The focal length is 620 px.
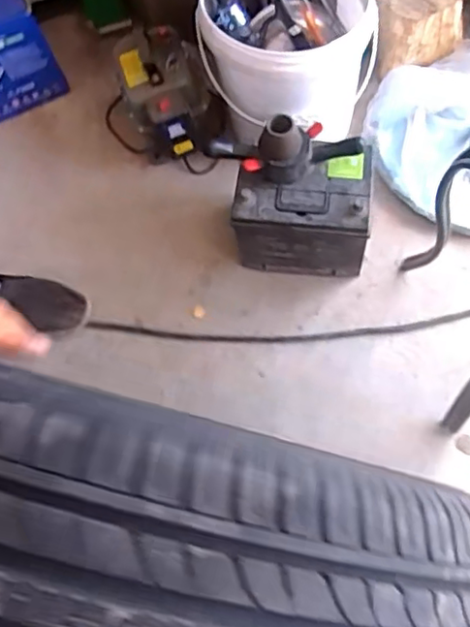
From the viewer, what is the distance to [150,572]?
14.87 inches

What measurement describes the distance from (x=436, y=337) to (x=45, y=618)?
0.86 meters

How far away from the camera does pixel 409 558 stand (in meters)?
0.43

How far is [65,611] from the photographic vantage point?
0.37 metres

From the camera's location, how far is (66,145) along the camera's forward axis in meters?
1.31

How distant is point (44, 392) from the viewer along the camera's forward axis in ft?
1.38

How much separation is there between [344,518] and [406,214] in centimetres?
84.5

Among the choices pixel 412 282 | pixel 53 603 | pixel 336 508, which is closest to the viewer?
pixel 53 603

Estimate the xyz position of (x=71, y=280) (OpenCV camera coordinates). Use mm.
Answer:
(-293, -74, 1195)

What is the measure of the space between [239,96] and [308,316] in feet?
1.34

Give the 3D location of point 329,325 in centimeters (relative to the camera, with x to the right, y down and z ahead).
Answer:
(17.2, 1.2, 110.5)

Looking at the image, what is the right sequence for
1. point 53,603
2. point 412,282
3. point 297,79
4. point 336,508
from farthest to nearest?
point 412,282, point 297,79, point 336,508, point 53,603

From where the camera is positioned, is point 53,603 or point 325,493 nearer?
point 53,603

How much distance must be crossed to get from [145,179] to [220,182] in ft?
0.48

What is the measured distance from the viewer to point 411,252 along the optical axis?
3.735ft

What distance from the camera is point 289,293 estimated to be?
1147 mm

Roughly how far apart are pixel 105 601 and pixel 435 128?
3.456ft

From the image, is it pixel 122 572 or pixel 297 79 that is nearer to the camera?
pixel 122 572

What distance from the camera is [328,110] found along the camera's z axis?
41.19 inches

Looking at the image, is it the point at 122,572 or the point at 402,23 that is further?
the point at 402,23

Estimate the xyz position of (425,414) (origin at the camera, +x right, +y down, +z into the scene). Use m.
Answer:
(0.323, 0.159, 1.043)

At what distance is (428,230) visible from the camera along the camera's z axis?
113.1cm

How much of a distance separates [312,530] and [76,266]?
90.1 cm
